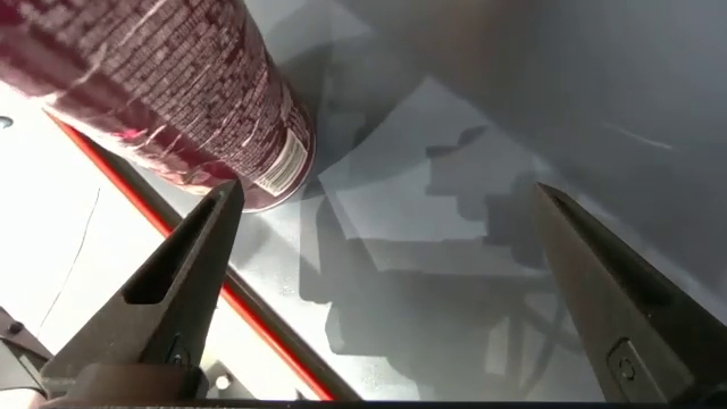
farther from viewpoint point (90,108) vs point (269,172): Point (269,172)
farther from viewpoint point (286,375) vs point (80,53): Point (286,375)
farther from viewpoint point (426,26) vs point (181,350): Point (426,26)
point (306,253) depth (from camera): 19.0 centimeters
